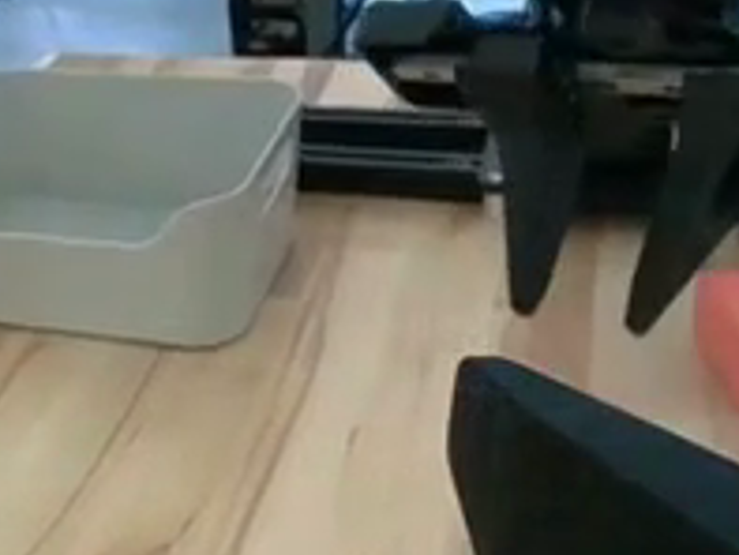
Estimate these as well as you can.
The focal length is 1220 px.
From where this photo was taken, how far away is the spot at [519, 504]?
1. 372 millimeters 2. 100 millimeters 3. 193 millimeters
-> 2
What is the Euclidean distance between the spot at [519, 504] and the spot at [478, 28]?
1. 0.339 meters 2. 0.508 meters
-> 1
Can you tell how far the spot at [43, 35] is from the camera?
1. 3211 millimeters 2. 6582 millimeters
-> 1
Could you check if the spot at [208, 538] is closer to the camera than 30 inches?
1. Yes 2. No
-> 1
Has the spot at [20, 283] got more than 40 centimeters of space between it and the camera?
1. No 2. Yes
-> 2
